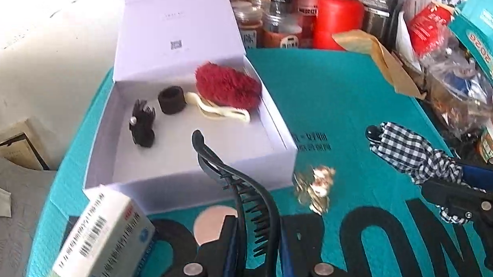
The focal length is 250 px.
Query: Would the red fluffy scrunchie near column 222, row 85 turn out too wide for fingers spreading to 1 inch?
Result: Yes.
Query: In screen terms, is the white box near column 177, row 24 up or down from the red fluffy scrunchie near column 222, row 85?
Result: Up.
